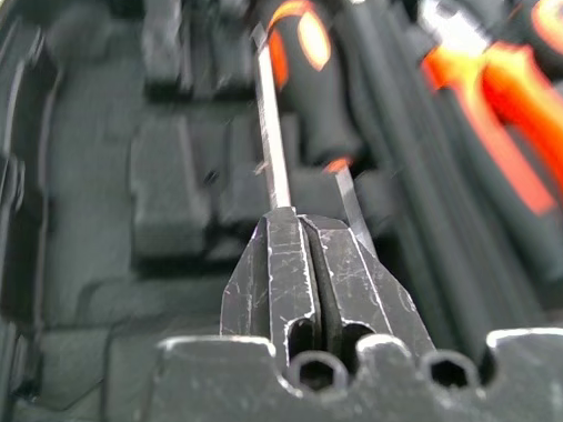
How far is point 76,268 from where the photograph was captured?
12.3 centimetres

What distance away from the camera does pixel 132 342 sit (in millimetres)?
100

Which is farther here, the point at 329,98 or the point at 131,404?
the point at 329,98

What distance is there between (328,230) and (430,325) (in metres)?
0.05

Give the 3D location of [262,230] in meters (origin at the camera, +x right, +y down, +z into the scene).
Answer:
(-0.004, 0.004, 0.085)

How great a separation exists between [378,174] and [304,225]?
0.05 metres

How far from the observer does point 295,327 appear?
0.203 feet

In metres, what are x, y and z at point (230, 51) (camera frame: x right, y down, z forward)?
(-0.020, -0.061, 0.167)

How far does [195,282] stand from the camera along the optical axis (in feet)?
0.41

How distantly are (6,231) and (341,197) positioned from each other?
3.55 inches

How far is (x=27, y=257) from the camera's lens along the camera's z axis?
4.59 inches

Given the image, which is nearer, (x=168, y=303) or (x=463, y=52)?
(x=168, y=303)

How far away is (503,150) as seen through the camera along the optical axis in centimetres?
13.8

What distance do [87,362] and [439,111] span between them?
0.422 ft

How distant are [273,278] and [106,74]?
13.0 centimetres

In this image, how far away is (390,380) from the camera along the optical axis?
4.9 cm

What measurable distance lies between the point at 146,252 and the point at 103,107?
0.07 metres

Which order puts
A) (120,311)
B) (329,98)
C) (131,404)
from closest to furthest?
(131,404) < (120,311) < (329,98)

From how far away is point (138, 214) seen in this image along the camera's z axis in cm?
11.7

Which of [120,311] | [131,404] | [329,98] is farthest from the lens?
[329,98]

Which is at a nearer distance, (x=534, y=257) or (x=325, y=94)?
(x=534, y=257)

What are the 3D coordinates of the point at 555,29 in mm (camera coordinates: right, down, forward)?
(111, -74, 179)

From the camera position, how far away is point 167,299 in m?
0.12
